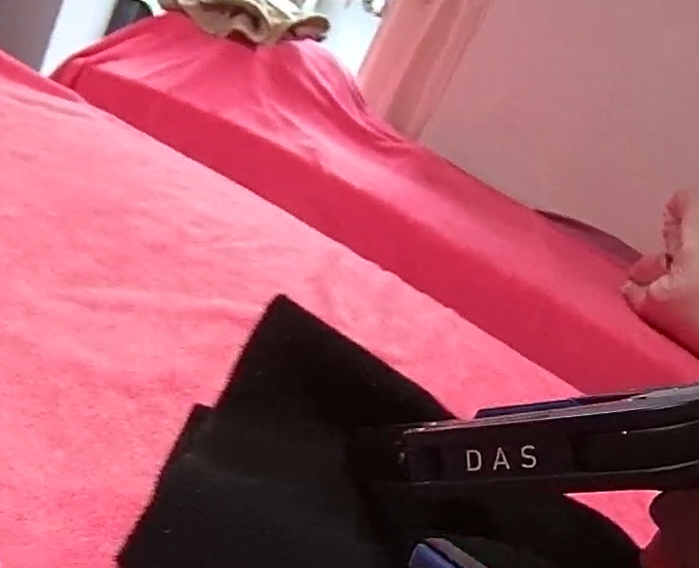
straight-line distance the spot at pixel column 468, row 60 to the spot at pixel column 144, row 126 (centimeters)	82.1
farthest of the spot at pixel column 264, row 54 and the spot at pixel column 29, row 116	spot at pixel column 264, row 54
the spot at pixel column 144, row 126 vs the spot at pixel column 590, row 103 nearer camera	spot at pixel column 144, row 126
